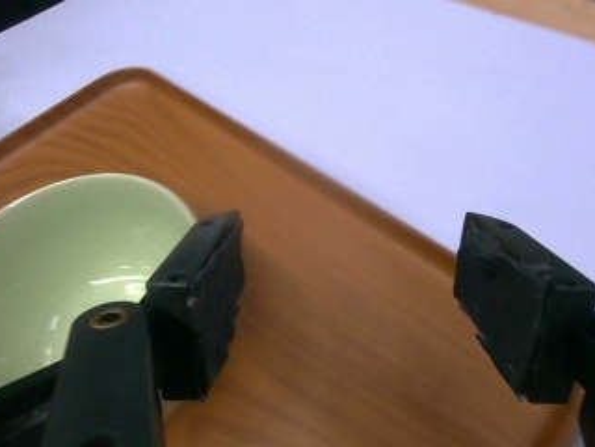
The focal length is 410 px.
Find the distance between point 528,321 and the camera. Point 528,321 sits about 0.072 m away.
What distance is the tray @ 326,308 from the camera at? 0.208 m from the camera.
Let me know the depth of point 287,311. Its depth is about 0.210 m.
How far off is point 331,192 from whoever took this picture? It's about 0.246 m away.
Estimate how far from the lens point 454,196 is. That's 0.236 m.
